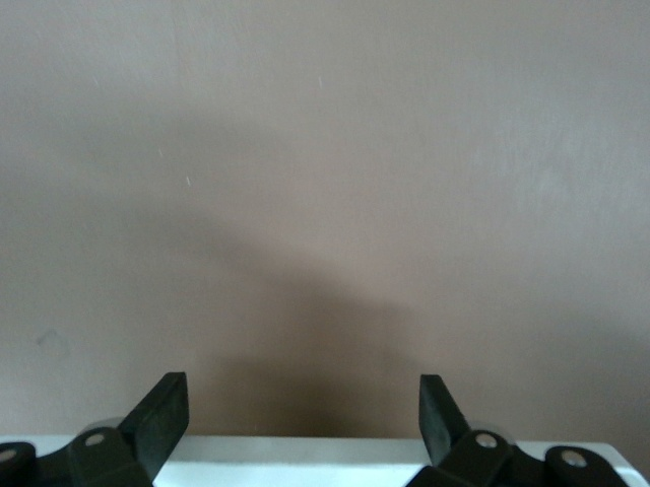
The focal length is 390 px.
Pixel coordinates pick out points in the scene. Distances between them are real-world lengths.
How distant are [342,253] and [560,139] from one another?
0.515 ft

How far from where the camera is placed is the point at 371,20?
0.23 meters

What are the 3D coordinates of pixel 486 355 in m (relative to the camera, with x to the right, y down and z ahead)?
(0.117, 0.080, 0.290)

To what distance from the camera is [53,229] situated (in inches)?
11.02

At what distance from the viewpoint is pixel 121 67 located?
249mm

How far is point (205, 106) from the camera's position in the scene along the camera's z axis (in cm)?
25.3

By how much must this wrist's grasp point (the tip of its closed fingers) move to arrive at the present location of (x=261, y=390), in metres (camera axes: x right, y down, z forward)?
(-0.042, 0.049, 0.142)

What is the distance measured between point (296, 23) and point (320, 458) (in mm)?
236

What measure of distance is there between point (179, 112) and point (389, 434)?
11.23 inches

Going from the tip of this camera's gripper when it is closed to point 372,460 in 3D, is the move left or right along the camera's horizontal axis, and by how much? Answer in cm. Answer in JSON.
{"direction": "right", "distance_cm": 2.8}

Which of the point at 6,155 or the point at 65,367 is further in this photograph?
the point at 65,367

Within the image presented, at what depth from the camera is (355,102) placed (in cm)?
24.8

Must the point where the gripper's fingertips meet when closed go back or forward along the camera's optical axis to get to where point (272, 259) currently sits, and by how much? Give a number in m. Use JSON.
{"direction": "forward", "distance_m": 0.113}

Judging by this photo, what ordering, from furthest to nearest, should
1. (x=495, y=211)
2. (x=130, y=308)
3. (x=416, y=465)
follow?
(x=130, y=308), (x=495, y=211), (x=416, y=465)

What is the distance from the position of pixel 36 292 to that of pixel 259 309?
170 mm

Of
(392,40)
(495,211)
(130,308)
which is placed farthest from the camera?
(130,308)

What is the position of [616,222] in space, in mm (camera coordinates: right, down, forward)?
(192, -17, 259)

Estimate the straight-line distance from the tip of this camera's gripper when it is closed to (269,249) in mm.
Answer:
131

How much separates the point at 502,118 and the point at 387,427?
9.53 inches

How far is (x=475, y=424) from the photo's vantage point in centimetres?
30.6

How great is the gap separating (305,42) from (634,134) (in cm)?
21.3

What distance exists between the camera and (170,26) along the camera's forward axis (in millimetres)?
242

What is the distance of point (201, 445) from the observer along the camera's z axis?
159 mm

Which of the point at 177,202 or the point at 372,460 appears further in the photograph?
the point at 177,202

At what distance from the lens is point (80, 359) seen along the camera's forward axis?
0.31 m

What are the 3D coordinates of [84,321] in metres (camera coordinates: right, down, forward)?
(-0.186, 0.056, 0.298)

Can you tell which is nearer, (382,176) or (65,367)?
(382,176)
